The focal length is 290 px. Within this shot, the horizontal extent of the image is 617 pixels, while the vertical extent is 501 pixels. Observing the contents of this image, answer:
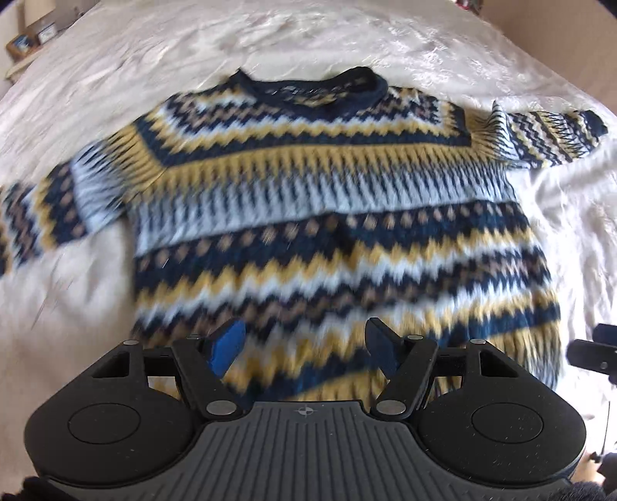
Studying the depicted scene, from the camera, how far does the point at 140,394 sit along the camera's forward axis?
6.0 cm

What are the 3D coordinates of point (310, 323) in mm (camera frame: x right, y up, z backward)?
(3, -43, -180)

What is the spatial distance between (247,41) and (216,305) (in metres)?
0.466

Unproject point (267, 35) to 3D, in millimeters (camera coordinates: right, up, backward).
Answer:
(-72, 409, -408)

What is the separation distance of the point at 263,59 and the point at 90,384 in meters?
0.439

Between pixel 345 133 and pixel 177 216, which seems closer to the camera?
pixel 177 216

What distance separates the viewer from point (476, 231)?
236 millimetres

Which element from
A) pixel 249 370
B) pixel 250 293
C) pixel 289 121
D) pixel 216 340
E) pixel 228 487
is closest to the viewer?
pixel 228 487

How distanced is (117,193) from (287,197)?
16.0 centimetres

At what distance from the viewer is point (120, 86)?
1.012 feet

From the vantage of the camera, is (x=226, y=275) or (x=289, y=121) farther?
(x=289, y=121)

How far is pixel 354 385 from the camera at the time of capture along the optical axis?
0.555 feet

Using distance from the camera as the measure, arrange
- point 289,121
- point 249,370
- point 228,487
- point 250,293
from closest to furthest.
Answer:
point 228,487 < point 249,370 < point 250,293 < point 289,121

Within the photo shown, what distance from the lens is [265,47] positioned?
1.240 ft

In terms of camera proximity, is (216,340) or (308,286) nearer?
(216,340)

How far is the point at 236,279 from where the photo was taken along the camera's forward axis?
20.2 cm

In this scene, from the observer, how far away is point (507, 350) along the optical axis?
7.71 inches

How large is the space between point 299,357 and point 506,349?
0.182 metres

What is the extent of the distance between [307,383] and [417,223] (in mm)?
162

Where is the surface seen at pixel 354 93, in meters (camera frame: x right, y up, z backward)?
(0.061, 0.204, -0.312)

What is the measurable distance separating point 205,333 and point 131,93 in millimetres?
350

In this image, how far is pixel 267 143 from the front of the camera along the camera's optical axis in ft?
0.876

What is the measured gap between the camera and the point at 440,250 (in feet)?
0.743
